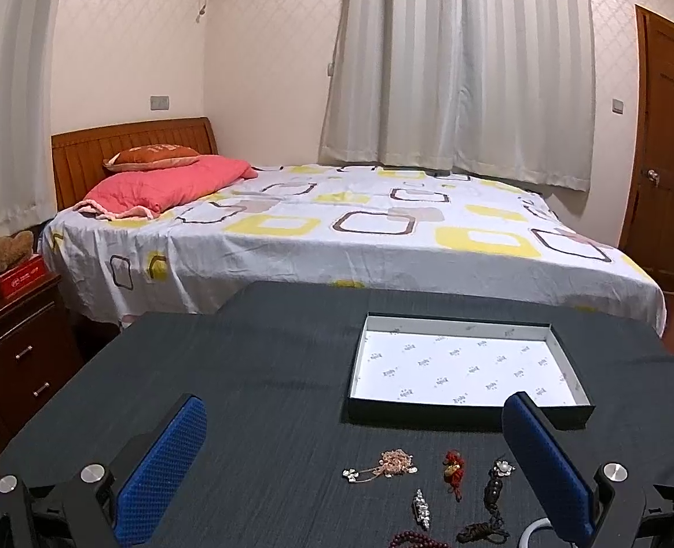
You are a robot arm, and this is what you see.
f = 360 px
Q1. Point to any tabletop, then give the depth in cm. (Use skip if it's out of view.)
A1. x=251, y=387, 46.7cm

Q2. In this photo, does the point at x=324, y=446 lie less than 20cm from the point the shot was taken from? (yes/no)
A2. No

